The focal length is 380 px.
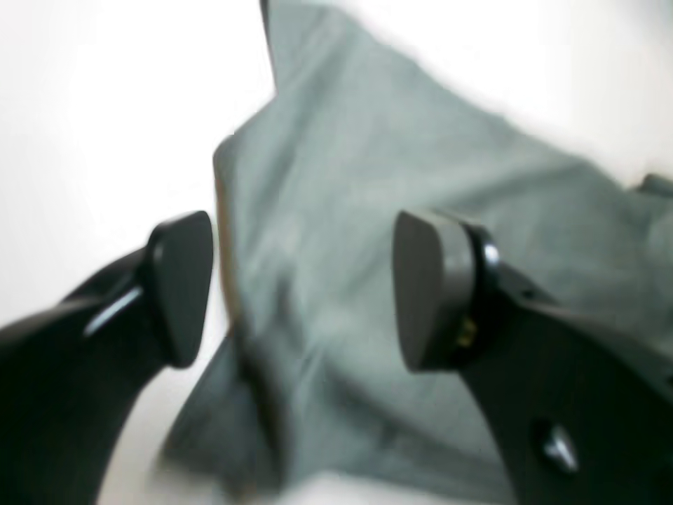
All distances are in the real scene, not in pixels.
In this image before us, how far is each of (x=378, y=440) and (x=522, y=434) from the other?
0.698 feet

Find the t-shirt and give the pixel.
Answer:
(385, 231)

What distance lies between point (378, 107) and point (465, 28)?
0.142 meters

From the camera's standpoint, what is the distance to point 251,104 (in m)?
0.252

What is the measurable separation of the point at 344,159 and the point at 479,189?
4.90 inches

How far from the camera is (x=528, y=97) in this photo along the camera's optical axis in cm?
40.1

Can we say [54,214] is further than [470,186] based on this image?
No

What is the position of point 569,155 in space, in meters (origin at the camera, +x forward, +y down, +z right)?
(0.410, -0.100, 0.239)

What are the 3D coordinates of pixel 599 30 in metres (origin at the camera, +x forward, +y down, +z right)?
(0.486, -0.271, 0.320)

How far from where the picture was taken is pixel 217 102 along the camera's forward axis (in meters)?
0.241

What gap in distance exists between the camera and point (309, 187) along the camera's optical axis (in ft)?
0.864

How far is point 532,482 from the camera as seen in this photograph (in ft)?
0.233

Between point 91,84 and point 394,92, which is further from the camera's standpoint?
point 394,92

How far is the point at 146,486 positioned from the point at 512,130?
0.404 metres

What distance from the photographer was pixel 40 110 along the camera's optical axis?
7.58 inches

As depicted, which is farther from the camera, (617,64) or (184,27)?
(617,64)

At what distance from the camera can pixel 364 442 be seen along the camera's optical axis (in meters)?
0.259

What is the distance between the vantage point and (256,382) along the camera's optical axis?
22.7 centimetres
